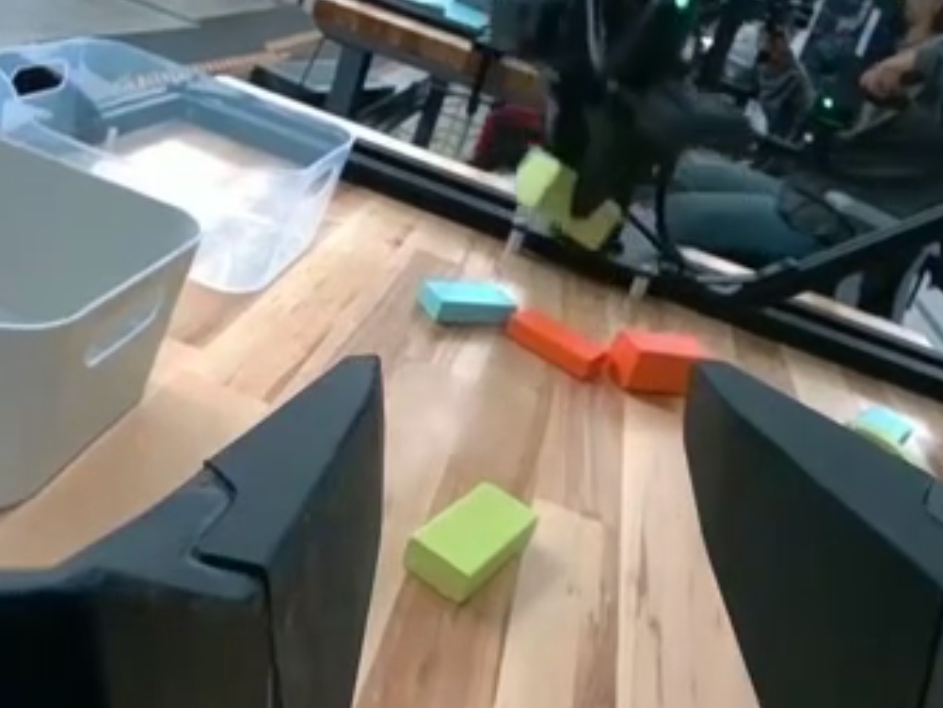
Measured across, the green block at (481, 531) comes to 1.2 inches.
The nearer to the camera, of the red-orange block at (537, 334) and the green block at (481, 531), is the green block.
